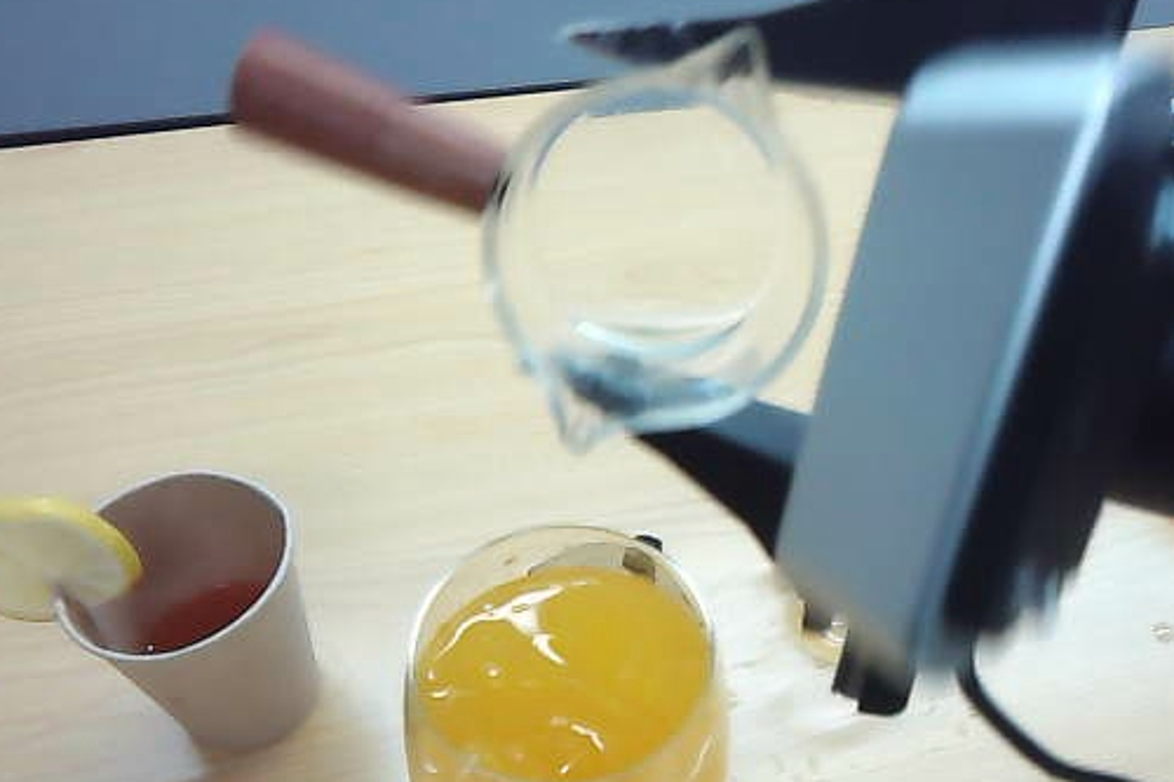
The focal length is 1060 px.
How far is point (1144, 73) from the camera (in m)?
0.106
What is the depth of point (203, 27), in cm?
170.3
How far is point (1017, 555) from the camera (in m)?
0.120
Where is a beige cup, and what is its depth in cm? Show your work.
Position in the image: (240, 686)
Opposite edges: (101, 509), (317, 686)
Apparent size = √((317 − 101)² + (686 − 509)²) = 279 px
Real size ≈ 10.0 cm
Distance = focal length × real size ÷ apparent size = 1060 × 10.0 ÷ 279 = 38.0 cm
